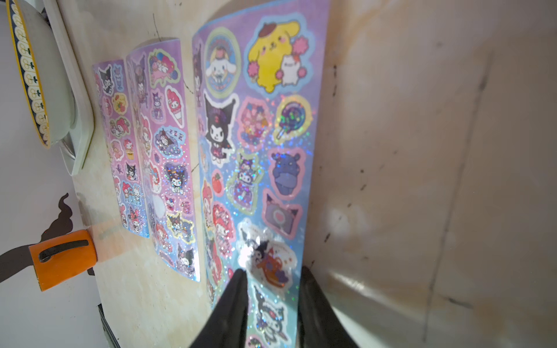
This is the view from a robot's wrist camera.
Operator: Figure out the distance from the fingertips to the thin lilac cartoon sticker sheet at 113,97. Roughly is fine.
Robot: 22 cm
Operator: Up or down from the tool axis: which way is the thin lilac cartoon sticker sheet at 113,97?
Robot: up
